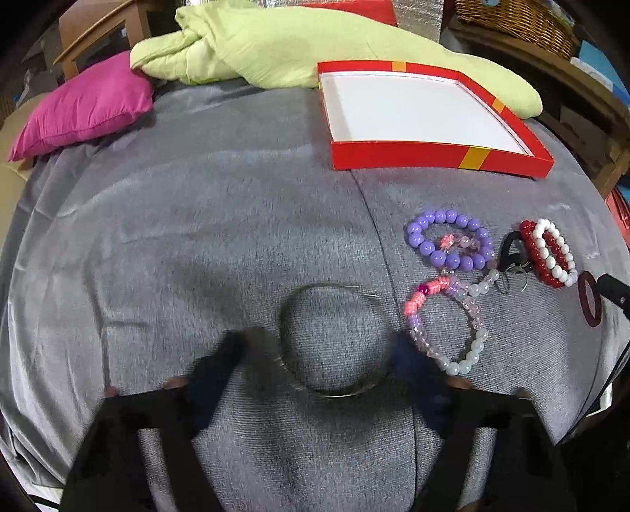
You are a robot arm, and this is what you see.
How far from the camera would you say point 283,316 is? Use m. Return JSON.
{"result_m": 0.126}
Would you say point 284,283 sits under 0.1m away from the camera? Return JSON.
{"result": false}
